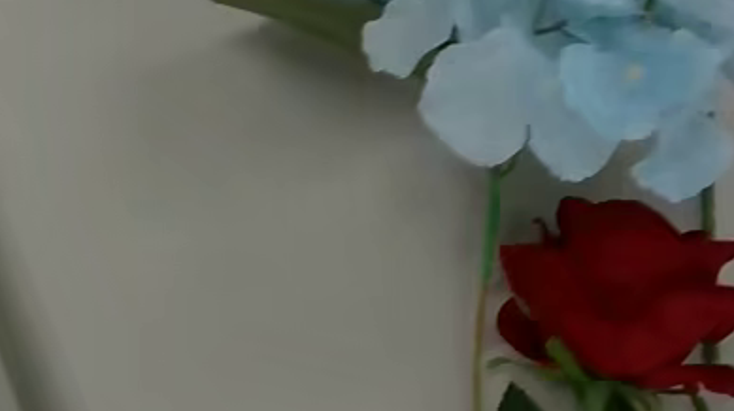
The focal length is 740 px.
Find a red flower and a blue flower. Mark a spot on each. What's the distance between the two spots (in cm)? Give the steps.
Red flower: at (621, 285), depth ≈ 24.2 cm
Blue flower: at (548, 40), depth ≈ 22.4 cm
Offset across the image ≈ 8.2 cm
Depth offset = 24.2 - 22.4 = 1.8 cm
Total distance = sqrt(offset across the image^2 + depth offset^2) = sqrt(8.2^2 + 1.8^2) = 8.4 cm
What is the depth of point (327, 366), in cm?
28.9
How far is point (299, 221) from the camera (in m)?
0.299
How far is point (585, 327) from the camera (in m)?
0.245
